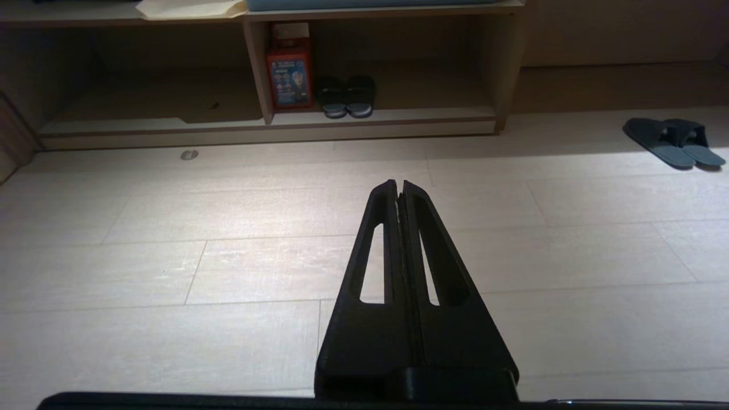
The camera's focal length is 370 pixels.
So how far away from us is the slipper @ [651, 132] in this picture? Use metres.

1.26 m

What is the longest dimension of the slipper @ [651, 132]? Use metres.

0.25 m

